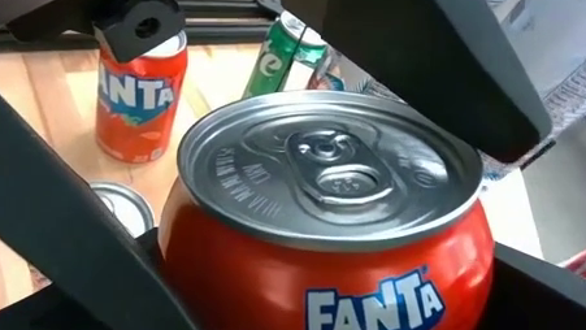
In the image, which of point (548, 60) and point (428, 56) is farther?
point (548, 60)

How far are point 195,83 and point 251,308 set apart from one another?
0.445m

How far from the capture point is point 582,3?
0.167m

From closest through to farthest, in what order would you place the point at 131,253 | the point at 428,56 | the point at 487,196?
the point at 131,253 → the point at 428,56 → the point at 487,196

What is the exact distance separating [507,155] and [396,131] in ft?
0.067

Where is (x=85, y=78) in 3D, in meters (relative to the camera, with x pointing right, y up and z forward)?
(-0.211, 0.088, 0.421)

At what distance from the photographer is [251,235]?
6.3 centimetres

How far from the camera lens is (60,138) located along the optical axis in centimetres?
36.6

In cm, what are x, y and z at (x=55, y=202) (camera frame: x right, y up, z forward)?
(-3.0, -0.5, 5.2)

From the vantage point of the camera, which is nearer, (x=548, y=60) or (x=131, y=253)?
(x=131, y=253)

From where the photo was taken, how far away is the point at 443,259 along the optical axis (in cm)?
6.8

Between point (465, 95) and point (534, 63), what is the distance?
136 millimetres

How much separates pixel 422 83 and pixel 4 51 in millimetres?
456

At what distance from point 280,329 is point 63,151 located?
358 mm

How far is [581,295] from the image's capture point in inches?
2.78

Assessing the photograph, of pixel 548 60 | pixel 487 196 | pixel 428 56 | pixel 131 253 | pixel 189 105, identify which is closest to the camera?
pixel 131 253

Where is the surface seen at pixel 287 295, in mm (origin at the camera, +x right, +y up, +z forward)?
(-1, -19, 62)

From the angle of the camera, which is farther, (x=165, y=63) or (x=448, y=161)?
(x=165, y=63)

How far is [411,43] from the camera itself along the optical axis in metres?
0.079

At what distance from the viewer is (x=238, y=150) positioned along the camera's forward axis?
78 mm

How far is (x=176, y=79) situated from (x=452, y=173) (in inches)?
11.03

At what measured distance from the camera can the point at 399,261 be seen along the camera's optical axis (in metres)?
0.065

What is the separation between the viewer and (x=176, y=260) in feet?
0.230
